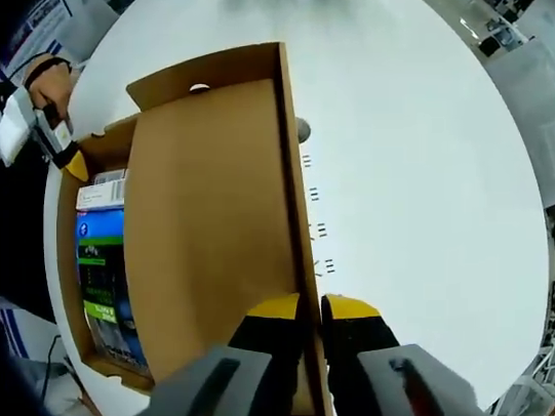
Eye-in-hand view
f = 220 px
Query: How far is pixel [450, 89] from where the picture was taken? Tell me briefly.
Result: Close to 27.5 centimetres.
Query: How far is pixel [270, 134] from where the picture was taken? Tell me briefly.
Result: Close to 14.8 centimetres.
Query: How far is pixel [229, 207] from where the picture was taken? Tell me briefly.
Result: Close to 14.2 centimetres.
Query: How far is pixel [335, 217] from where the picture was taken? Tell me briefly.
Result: Close to 24.1 centimetres.
